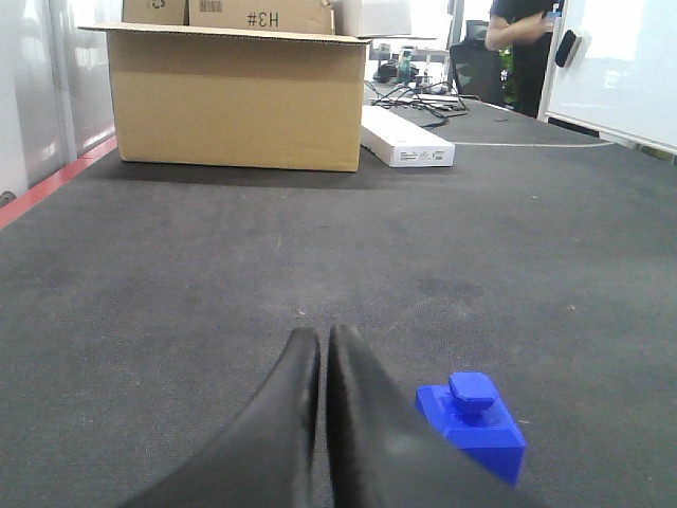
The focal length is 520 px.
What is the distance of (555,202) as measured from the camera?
885 mm

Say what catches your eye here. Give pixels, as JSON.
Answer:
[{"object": "person", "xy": [524, 49]}]

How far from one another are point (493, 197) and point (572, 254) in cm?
24.1

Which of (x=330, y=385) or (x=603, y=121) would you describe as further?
(x=603, y=121)

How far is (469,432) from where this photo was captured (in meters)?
0.26

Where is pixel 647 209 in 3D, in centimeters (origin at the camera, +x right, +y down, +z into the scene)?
(53.7, -3.7, 87.7)

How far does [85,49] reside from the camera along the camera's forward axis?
1.12m

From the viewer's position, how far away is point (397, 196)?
2.856 ft

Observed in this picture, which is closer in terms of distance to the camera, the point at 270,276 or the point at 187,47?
the point at 270,276

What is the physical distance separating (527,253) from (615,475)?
0.36 meters

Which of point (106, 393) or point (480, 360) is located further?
point (480, 360)

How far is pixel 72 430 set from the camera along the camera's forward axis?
1.120 feet

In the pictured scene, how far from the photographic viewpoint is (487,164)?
113.2 cm

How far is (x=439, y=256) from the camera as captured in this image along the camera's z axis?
64.0 centimetres

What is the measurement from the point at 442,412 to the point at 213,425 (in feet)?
0.53

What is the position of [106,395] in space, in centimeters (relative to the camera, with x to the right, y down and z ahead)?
(-15.5, 11.6, 37.3)

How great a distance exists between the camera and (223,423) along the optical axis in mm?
351

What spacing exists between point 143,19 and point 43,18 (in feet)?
0.58
